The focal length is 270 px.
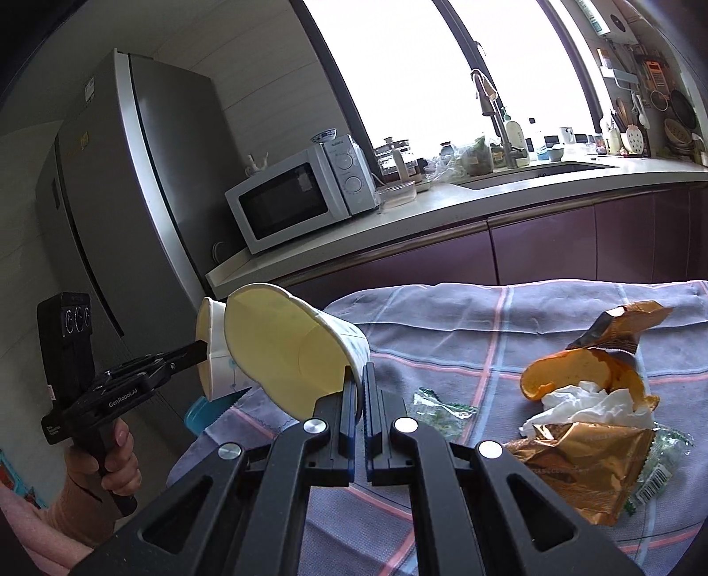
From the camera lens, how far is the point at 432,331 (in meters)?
0.317

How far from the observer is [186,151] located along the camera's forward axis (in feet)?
2.257

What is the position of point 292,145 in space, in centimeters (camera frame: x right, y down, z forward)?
(-27.7, -69.5, 101.2)

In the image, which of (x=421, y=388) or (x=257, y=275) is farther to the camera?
(x=257, y=275)

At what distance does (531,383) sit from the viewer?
184 mm

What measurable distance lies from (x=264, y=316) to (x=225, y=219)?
892mm

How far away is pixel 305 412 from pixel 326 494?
10.7 centimetres

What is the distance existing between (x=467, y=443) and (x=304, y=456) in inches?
6.60

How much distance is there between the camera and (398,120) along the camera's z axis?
1.022 m

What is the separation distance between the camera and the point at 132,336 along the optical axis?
29.81 inches

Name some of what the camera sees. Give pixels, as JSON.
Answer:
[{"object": "crumpled gold foil snack bag", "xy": [588, 461]}, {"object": "clear green-printed plastic wrapper", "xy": [438, 408]}]

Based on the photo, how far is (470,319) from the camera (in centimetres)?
30.3

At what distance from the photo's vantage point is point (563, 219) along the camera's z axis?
19.91 inches

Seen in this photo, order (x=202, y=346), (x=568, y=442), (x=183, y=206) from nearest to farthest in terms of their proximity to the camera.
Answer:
(x=568, y=442)
(x=202, y=346)
(x=183, y=206)

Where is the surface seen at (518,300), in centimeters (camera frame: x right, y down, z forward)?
(19.7, -0.7, 28.7)

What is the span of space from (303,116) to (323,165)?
502mm

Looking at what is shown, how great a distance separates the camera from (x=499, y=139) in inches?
32.23

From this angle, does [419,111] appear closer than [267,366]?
No
